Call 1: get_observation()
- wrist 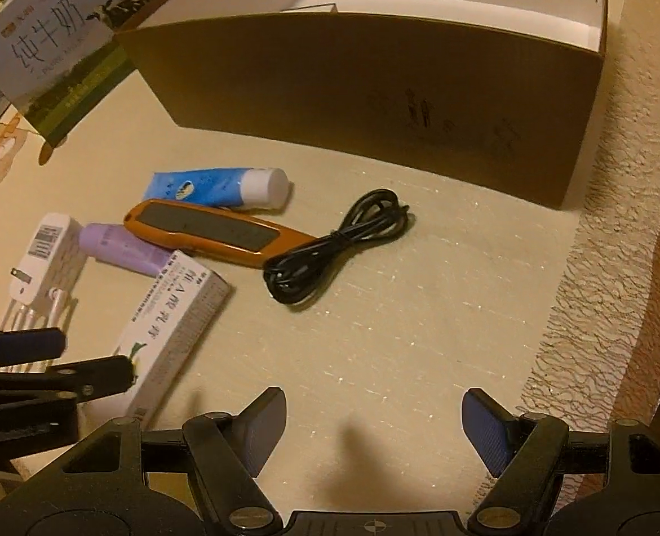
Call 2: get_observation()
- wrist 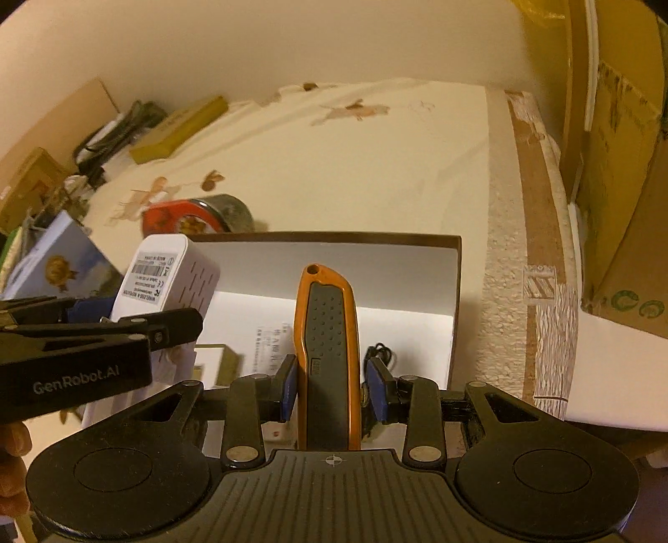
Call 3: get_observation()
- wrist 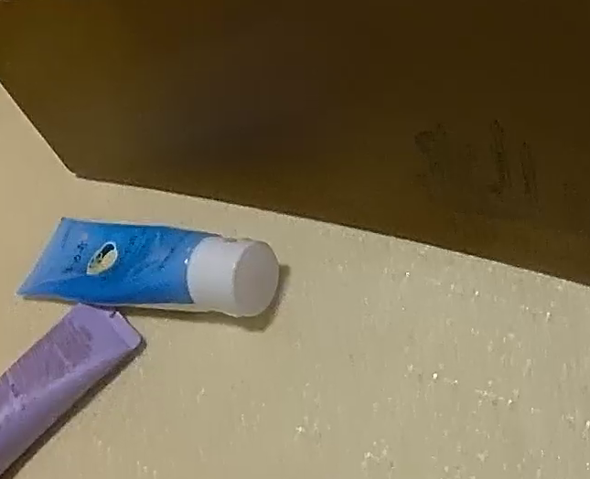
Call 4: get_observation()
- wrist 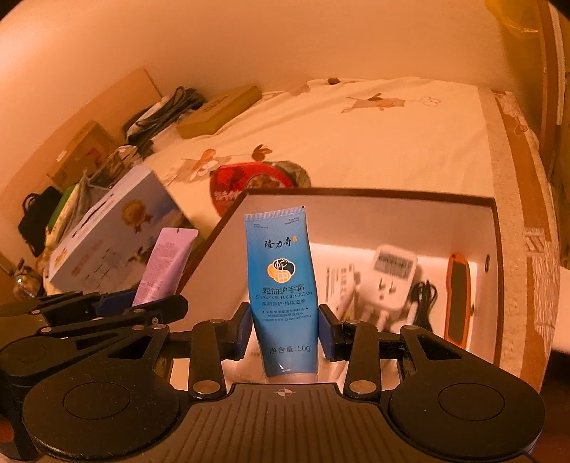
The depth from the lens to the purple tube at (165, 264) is 19.0 centimeters.
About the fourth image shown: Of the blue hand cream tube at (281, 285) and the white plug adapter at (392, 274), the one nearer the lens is the blue hand cream tube.
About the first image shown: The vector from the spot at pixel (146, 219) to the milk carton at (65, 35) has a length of 32.8 centimeters.
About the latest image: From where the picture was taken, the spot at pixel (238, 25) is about 86.0 centimeters away.
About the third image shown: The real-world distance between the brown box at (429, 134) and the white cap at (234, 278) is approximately 8.4 centimeters.
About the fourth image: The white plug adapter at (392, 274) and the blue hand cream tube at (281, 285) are 19.9 centimeters apart.
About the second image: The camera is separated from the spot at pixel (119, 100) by 121.5 centimeters.
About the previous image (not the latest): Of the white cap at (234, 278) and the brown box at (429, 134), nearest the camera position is the brown box.
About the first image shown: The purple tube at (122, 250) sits 29.1 centimeters from the camera.
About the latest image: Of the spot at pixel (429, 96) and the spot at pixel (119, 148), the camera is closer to the spot at pixel (429, 96).
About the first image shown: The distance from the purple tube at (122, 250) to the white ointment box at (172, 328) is 9.8 centimeters.
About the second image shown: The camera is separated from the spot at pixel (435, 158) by 48.6 centimeters.
